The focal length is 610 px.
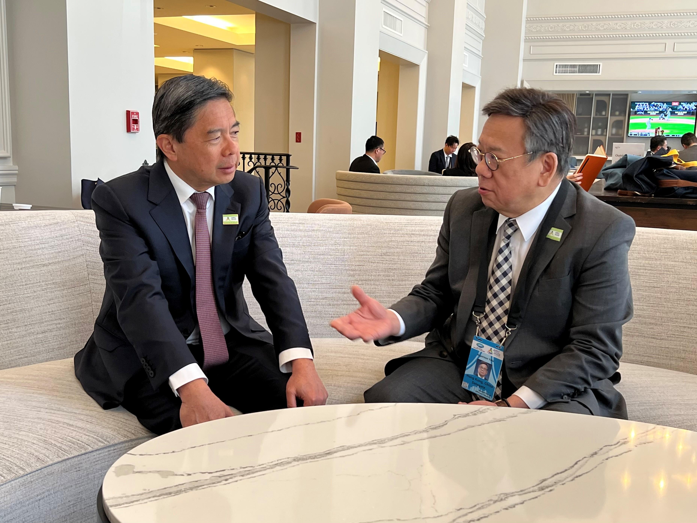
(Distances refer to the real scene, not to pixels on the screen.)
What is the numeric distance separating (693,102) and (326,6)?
11271 mm

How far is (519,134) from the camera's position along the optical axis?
1.67m

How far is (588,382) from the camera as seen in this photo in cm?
162

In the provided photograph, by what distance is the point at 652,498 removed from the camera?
1.01 metres

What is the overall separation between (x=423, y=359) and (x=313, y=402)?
42 cm

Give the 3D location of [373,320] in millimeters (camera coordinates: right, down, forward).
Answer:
(69, 165, 1709)

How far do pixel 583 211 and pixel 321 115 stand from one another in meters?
7.23

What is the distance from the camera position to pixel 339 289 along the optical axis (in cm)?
248

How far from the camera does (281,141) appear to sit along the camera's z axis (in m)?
8.80

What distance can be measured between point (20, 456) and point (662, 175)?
11.3 ft

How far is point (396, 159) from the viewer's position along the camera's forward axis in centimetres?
1244

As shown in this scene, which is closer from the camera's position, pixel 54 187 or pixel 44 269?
pixel 44 269

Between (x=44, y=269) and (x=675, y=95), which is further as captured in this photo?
(x=675, y=95)

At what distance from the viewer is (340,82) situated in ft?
27.5

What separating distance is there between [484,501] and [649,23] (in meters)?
17.2

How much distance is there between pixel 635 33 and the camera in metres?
15.4

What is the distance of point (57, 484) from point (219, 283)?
680 mm

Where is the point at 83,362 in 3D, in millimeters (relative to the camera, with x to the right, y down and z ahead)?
(-804, 306, 1861)

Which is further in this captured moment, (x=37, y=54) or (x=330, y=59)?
(x=330, y=59)

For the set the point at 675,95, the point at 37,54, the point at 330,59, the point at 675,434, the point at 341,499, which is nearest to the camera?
the point at 341,499

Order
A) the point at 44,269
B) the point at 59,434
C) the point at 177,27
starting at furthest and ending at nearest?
the point at 177,27
the point at 44,269
the point at 59,434

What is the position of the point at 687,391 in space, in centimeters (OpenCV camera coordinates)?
(107, 41, 194)

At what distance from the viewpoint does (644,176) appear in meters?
3.59
